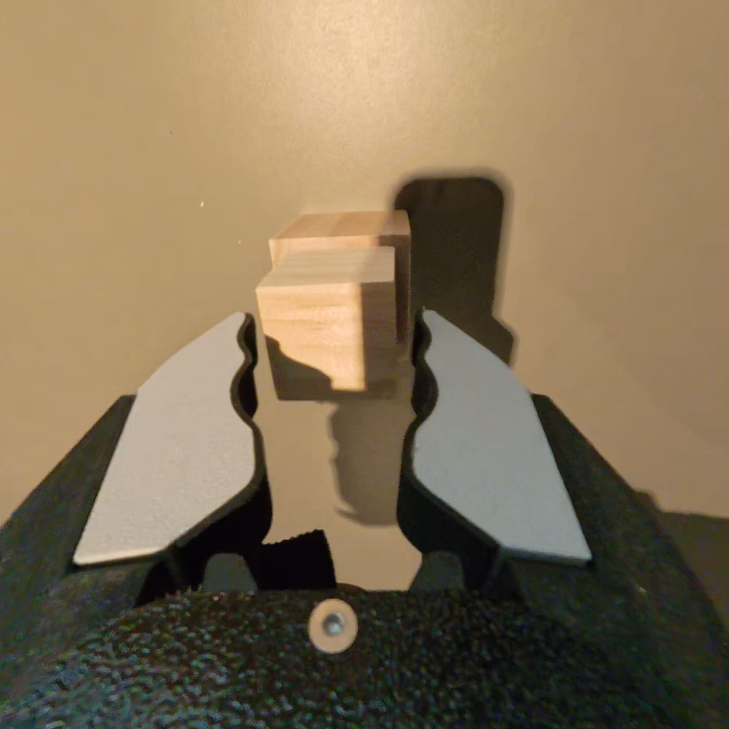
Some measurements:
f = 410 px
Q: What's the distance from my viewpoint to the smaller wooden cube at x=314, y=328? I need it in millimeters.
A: Depth: 116 millimeters.
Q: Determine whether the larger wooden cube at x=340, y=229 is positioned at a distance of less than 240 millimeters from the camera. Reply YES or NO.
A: YES
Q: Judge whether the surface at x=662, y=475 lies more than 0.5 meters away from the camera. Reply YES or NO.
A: NO
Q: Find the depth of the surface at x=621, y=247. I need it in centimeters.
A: I'd say 18.6 centimeters.
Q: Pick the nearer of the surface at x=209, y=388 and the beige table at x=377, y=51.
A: Should be the surface at x=209, y=388.
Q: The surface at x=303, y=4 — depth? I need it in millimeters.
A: 147 millimeters, roughly.
